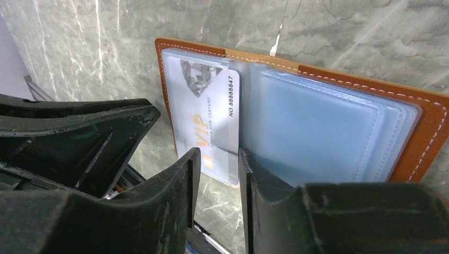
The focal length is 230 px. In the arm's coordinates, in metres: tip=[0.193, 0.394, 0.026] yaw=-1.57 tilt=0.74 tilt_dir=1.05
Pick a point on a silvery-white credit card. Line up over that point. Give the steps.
Silvery-white credit card: pixel (201, 78)
Where the gripper would land: (226, 149)
Error right in the picture: about -0.016 m
Error up in the picture: about 0.047 m
Picture right, in the arm's axes = (cos(yaw), sin(yaw)) = (cos(-1.57), sin(-1.57)) = (0.001, -1.000)
Picture up, in the arm's axes = (-sin(yaw), cos(yaw)) = (1.000, 0.001)
Move = error right * picture right + error up * picture up = -0.016 * (0.001, -1.000) + 0.047 * (1.000, 0.001) = (0.047, 0.016) m
Target = tip + move = (0.193, 0.394) + (0.047, 0.016) = (0.240, 0.410) m
Distance to move = sqrt(0.047^2 + 0.016^2) = 0.050 m
Lined up to begin with (within 0.02 m)? 0.050 >= 0.02, so no
